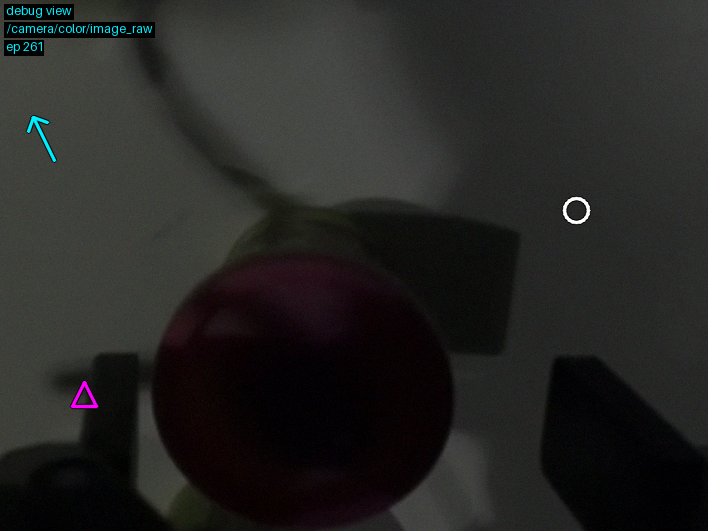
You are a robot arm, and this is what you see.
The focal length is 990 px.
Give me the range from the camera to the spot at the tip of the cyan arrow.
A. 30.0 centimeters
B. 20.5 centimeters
B
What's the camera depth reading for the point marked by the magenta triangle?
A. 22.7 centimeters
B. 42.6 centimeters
A
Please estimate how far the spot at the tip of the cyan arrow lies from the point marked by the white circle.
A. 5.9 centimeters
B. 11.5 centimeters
B
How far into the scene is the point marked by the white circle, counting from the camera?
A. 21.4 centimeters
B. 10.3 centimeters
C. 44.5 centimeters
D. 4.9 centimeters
A
